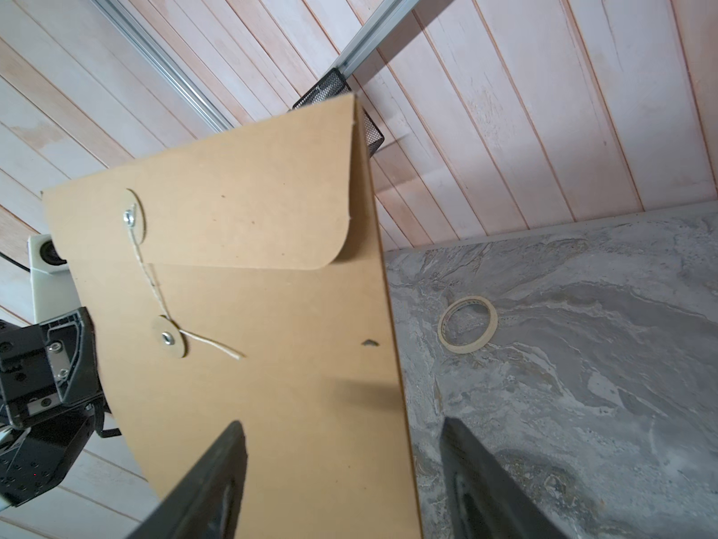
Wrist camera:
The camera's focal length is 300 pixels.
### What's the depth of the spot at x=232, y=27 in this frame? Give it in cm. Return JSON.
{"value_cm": 57.2}

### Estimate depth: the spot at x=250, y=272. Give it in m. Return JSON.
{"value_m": 0.111}

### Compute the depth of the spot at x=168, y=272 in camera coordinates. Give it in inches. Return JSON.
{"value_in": 5.4}

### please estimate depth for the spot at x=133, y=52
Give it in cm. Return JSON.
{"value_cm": 72.8}

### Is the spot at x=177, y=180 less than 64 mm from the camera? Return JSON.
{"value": false}

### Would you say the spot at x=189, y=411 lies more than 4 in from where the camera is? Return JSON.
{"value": true}

